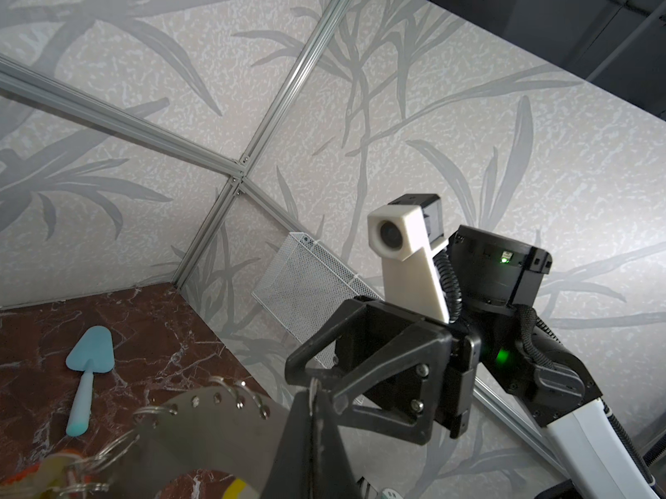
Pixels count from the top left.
[INFO] the surface at x=120, y=215 z distance from camera: 57.0 centimeters
[INFO] camera-to-surface at x=317, y=269 distance: 67.4 centimeters
[INFO] the surface at x=244, y=211 to the surface at x=120, y=215 straight line: 30.5 centimeters
[INFO] distance the surface at x=396, y=465 to the surface at x=317, y=269: 48.6 centimeters
[INFO] measured depth of the surface at x=200, y=277: 84.7 centimeters
[INFO] far object the surface at x=154, y=139 vs the surface at x=244, y=211: the surface at x=244, y=211
[INFO] distance between the surface at x=200, y=277 and the surface at x=154, y=139: 44.3 centimeters
